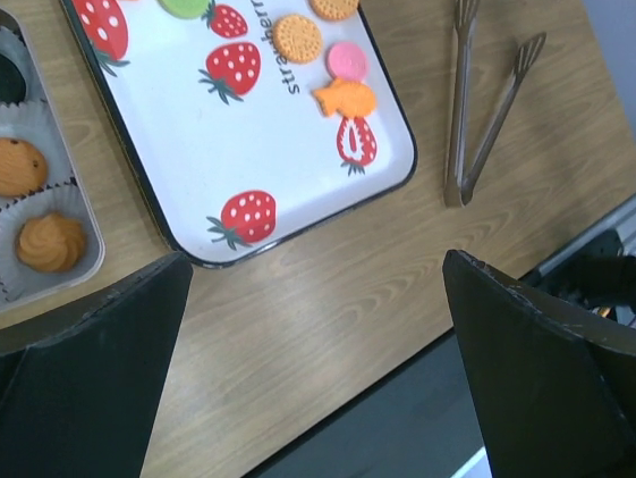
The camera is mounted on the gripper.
<question>With respect to the orange swirl, does a rightward slide of the gripper in the camera image move it toward it or away from it?</question>
<answer>away from it</answer>
<question>Is the orange swirl's pixel x-coordinate less than half the image width?</question>
<answer>yes</answer>
<question>Suppose a cable pulls the pink disc and the orange swirl toward the lens at the same speed. Does the orange swirl arrive first?</question>
<answer>yes</answer>
<question>Which of the orange swirl or the pink disc would a ball rolled straight from the camera at constant speed take longer to hit, if aimed at each in turn?</question>
<answer>the pink disc</answer>
